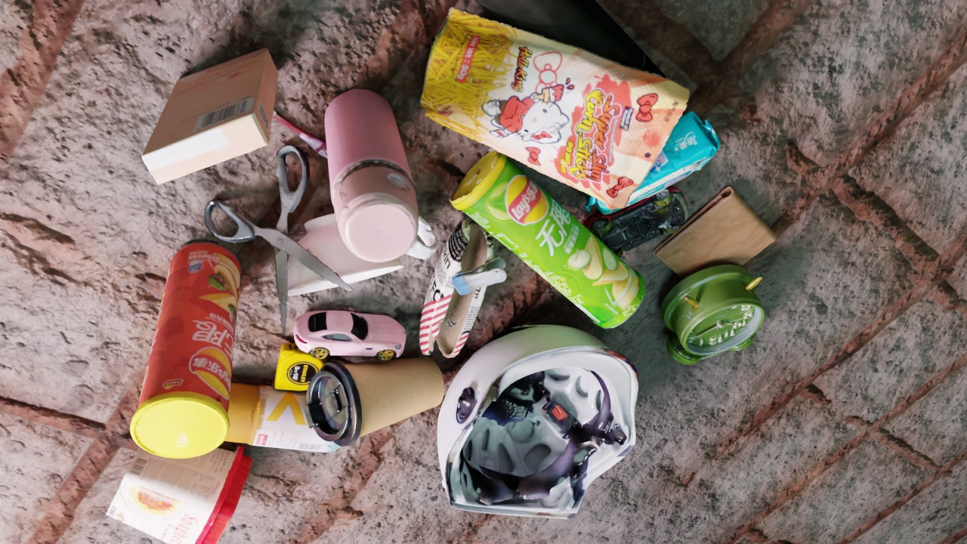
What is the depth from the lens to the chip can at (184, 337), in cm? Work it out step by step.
Edge pixels: (223, 247), (170, 458)
Physical span across the line of sight ≈ 19.5 cm
Span in the image = √((223 - 170)² + (458 - 247)²) = 218 px
Focal length ≈ 690 px
Distance from the camera = focal length × physical span / span in the image = 690 × 19.5 / 218 = 61.7 cm
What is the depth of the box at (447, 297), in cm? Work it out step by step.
Edge pixels: (472, 220), (428, 355)
Physical span across the line of sight ≈ 15.3 cm
Span in the image = √((472 - 428)² + (355 - 220)²) = 142 px
Distance from the camera = focal length × physical span / span in the image = 690 × 15.3 / 142 = 74.3 cm
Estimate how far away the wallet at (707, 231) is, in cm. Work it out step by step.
Edge pixels: (677, 274), (751, 209)
Physical span across the line of sight ≈ 11.6 cm
Span in the image = √((751 - 677)² + (274 - 209)²) = 98 px
Distance from the camera = focal length × physical span / span in the image = 690 × 11.6 / 98 = 81.7 cm
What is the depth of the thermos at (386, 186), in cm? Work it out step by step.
Edge pixels: (340, 94), (395, 259)
Physical span across the line of sight ≈ 14.4 cm
Span in the image = √((395 - 340)² + (259 - 94)²) = 174 px
Distance from the camera = focal length × physical span / span in the image = 690 × 14.4 / 174 = 57.1 cm
